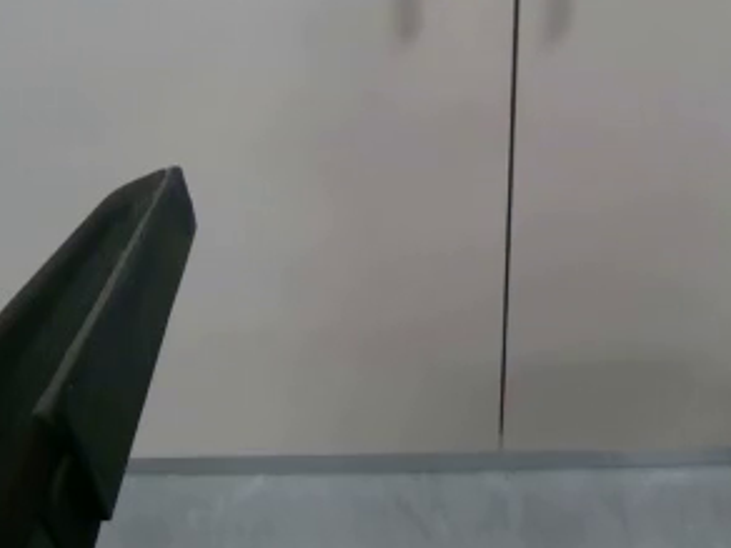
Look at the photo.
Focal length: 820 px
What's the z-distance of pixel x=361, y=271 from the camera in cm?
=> 62.5 cm.
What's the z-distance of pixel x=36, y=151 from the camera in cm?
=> 56.4 cm.
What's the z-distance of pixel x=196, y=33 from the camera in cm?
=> 49.4 cm.
